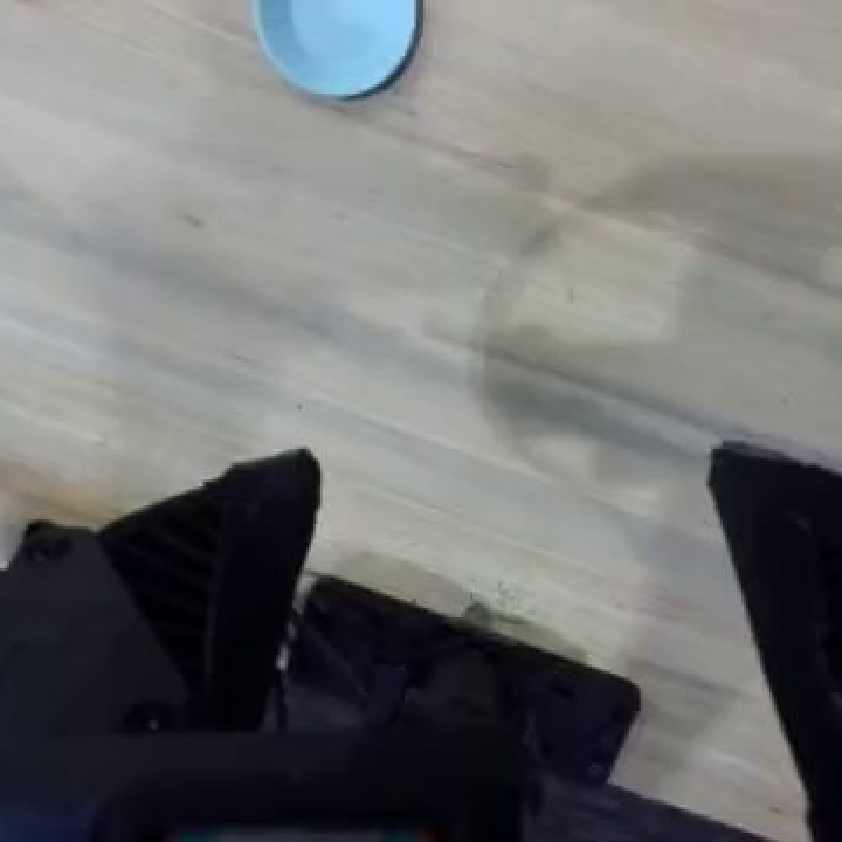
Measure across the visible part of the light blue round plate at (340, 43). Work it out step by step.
Physical span ≈ 7.4 cm
Edges: (263, 49), (412, 49)
Span in pixels = 412 - 263 = 149 px
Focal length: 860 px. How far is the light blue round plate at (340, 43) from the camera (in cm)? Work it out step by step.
Distance from the camera = focal length · physical span / span in pixels = 860 · 7.4 / 149 = 42.7 cm
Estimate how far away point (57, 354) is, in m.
0.47
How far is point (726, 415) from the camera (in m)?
0.46
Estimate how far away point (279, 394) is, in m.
0.47
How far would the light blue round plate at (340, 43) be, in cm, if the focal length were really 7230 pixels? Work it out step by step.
Distance from the camera = focal length · physical span / span in pixels = 7230 · 7.4 / 149 = 359.1 cm
